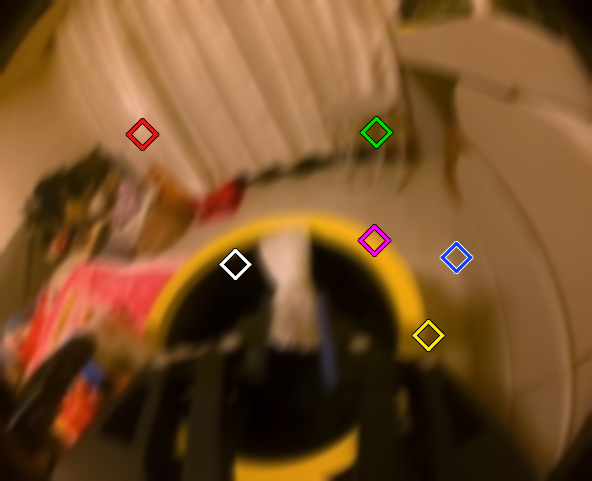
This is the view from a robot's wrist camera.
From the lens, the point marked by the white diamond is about 27.7 cm away.
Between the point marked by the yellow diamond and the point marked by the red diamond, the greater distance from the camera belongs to the point marked by the red diamond.
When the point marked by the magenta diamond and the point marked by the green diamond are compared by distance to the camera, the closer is the point marked by the magenta diamond.
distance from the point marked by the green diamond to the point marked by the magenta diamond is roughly 89.9 cm
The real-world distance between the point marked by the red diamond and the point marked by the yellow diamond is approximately 179.1 cm.
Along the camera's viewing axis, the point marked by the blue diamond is 67.3 cm out.
